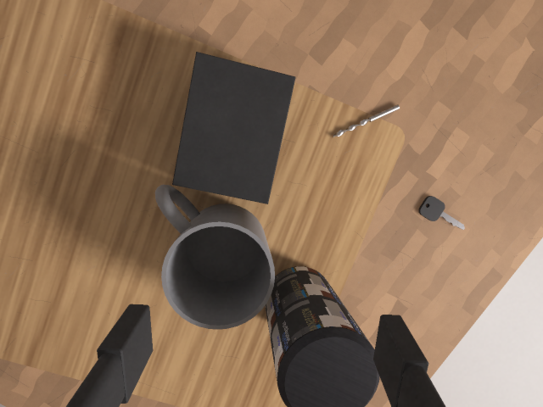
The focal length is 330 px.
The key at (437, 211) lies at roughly 32 centimeters from the camera.
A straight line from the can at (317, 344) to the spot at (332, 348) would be 1 centimeter long.
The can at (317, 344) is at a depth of 20 centimeters.
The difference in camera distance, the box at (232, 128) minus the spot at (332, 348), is 5 centimeters.
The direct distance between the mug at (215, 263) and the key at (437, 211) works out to 22 centimeters.
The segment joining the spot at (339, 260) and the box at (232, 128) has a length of 17 centimeters.
